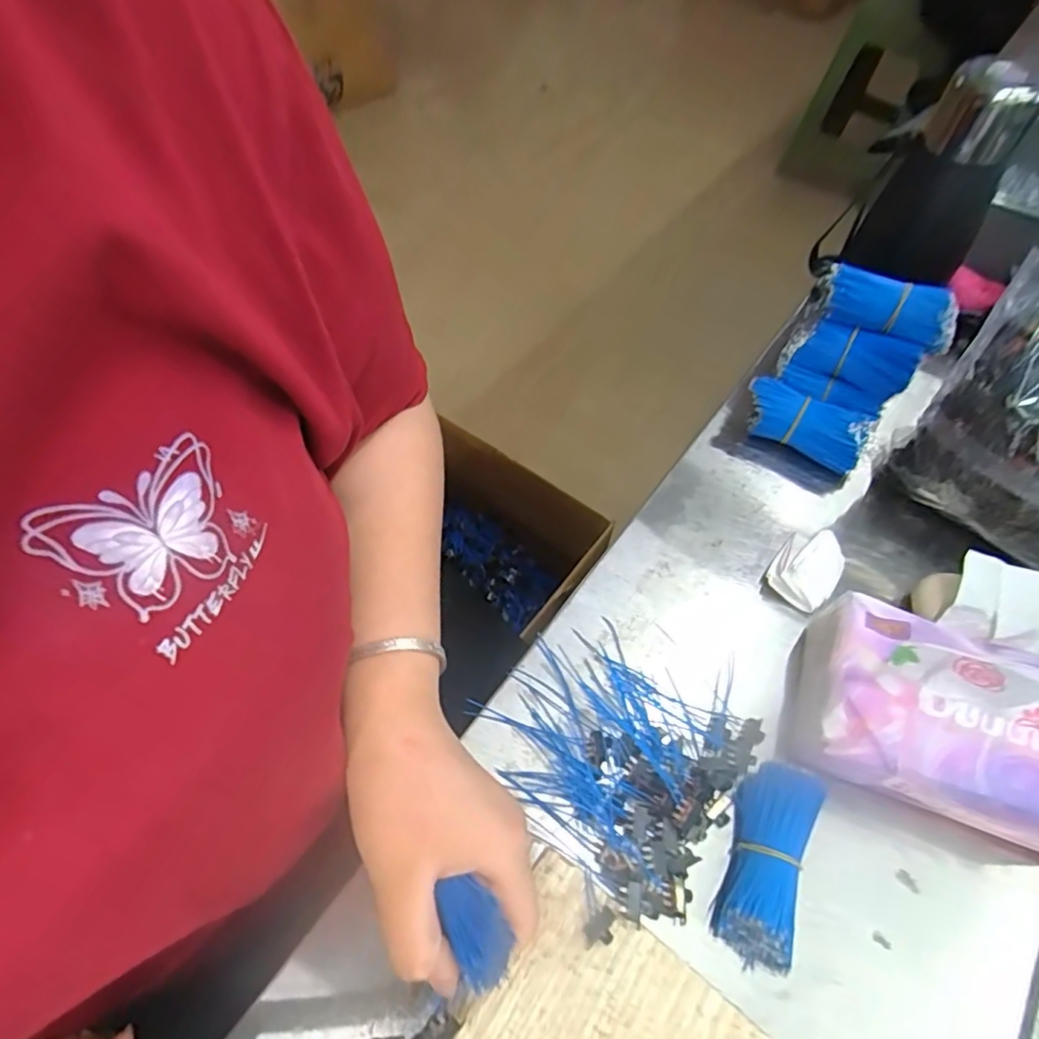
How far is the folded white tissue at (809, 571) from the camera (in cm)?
39.1
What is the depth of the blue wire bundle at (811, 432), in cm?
44.5
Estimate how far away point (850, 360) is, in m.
0.435
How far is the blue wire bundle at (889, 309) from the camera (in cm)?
41.8
